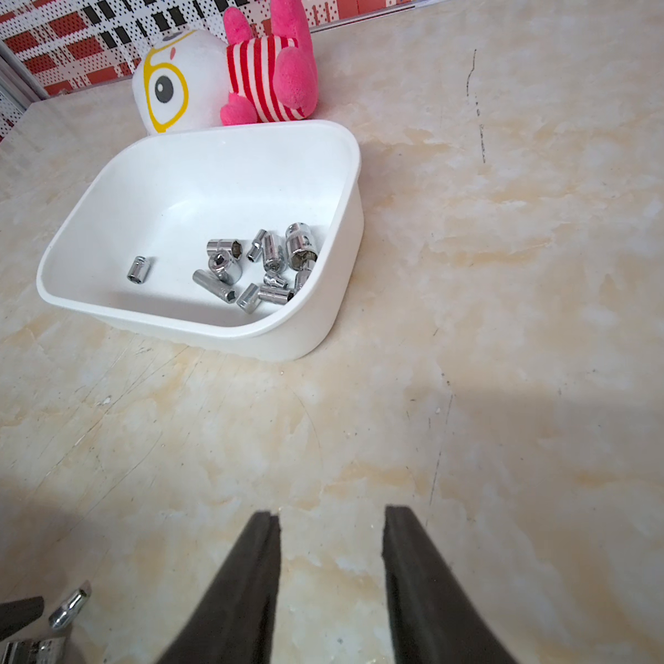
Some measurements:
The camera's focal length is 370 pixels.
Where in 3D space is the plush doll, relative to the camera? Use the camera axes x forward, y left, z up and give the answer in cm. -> (35.2, 11.9, 21.4)
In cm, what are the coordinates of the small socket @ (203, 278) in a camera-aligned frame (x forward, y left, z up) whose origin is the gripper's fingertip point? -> (21.8, 10.3, 8.9)
